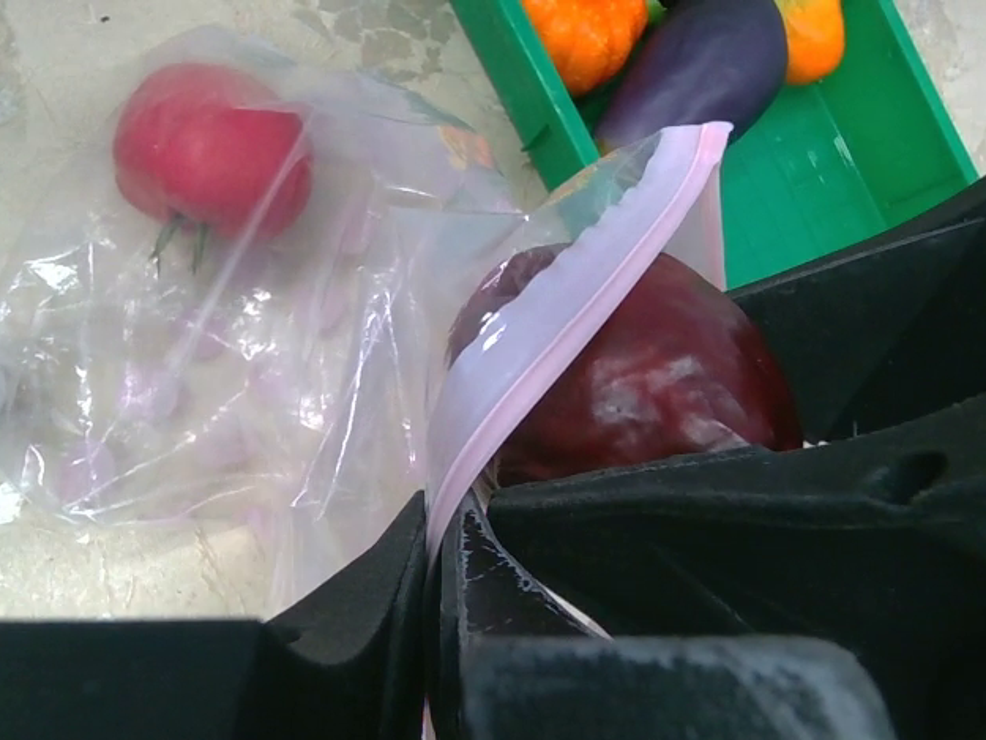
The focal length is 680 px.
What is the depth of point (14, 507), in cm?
28.1
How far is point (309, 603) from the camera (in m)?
0.083
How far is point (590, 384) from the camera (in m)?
0.124
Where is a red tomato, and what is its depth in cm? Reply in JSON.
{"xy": [213, 156], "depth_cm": 27.0}
